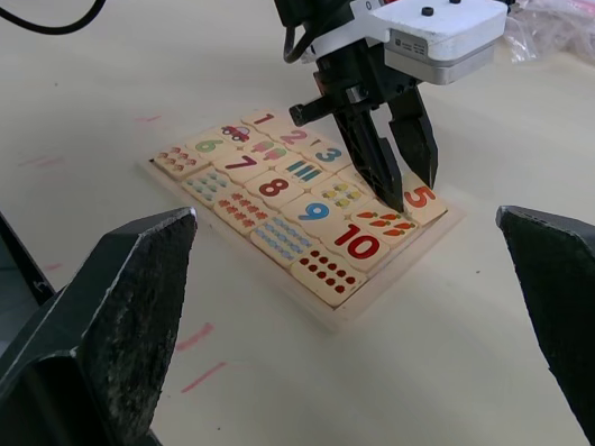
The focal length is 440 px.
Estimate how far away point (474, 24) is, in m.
0.18
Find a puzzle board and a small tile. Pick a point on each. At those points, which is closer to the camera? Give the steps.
Puzzle board: pixel (278, 188), depth ~ 30.3 cm
Small tile: pixel (321, 270), depth ~ 24.9 cm
Compare the depths: 24.9 < 30.3
Closer to the camera: small tile
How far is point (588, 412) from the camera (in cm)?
7.1
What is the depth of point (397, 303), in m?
0.23
